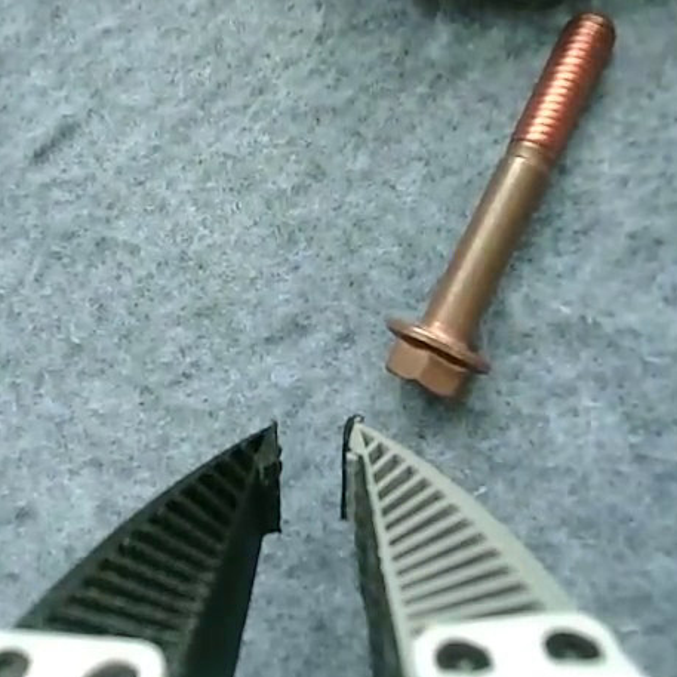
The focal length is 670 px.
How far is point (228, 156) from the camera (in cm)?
14.6
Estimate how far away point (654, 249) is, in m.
0.122
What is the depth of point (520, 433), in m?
0.128
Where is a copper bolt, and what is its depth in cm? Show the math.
Location: (489, 240)
Endpoints: (416, 381), (609, 59)
Size in pixels = √((609 - 416)² + (381 - 59)²) = 375 px
Physical size ≈ 7.0 cm
Depth = focal length × physical size / size in pixels = 670 × 7.0 / 375 = 12.5 cm
